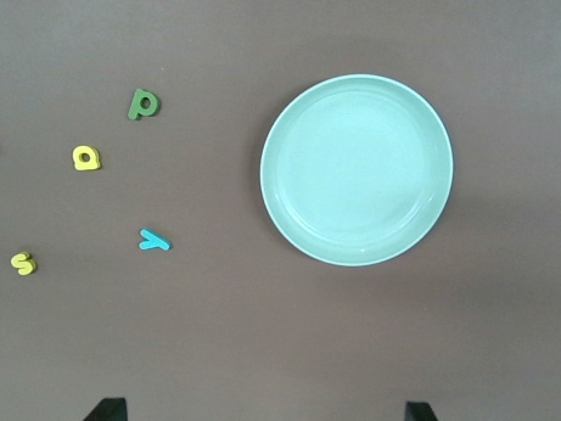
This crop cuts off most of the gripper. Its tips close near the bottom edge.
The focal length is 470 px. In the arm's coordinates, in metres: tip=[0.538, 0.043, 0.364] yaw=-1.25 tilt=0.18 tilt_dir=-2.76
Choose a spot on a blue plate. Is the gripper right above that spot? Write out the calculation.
Blue plate: pixel (355, 162)
Where the gripper would land: (283, 200)
Offset right in the image ≈ 0.077 m
Offset up in the image ≈ 0.040 m
Image right, in the arm's axes = (cos(yaw), sin(yaw)) = (cos(-1.25), sin(-1.25)) = (0.315, -0.949)
Image up, in the arm's axes = (-sin(yaw), cos(yaw)) = (0.949, 0.315)
Move = offset right · image right + offset up · image up = 0.077 · (0.315, -0.949) + 0.040 · (0.949, 0.315) = (0.062, -0.060) m
Target = tip + move = (0.538, 0.043) + (0.062, -0.060) = (0.600, -0.017) m
Length of the move = √(0.062² + (-0.060)²) = 0.086 m
Lined up (within 0.02 m)? 0.086 ≥ 0.02, so no
